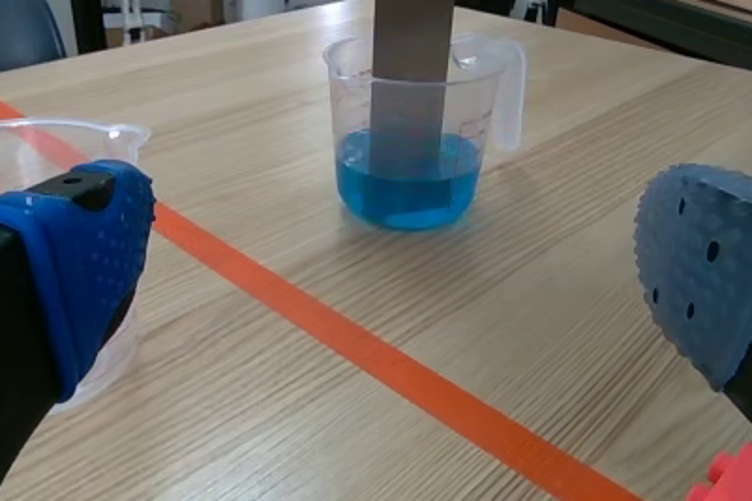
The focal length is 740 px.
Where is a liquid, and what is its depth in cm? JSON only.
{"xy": [424, 188], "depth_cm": 37.3}
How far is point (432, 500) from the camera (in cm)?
23.7
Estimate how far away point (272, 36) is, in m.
0.74
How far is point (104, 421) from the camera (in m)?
0.27
